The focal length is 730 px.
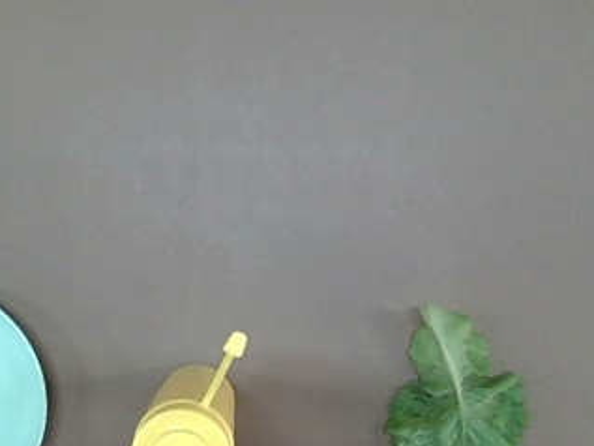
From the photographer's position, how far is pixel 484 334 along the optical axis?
1.965 feet

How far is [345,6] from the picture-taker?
60.3cm

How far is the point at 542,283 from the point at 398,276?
0.12m

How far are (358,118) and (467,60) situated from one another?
0.10 meters

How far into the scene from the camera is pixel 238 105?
59.5cm

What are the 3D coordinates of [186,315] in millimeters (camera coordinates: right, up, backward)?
(-91, -76, -586)

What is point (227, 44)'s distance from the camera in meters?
0.60

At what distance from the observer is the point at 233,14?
0.60 metres

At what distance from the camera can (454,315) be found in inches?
23.05

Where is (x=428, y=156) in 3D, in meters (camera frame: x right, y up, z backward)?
(0.104, 0.052, -0.601)

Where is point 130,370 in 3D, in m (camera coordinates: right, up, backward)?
(-0.138, -0.121, -0.582)

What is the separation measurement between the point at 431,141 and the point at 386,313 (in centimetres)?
14.3

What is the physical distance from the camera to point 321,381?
590 millimetres

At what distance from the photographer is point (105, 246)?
1.919 ft

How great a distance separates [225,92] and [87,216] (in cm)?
15.0

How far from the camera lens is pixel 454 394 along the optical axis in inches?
22.65

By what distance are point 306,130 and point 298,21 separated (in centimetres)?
8.6

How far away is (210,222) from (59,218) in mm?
124
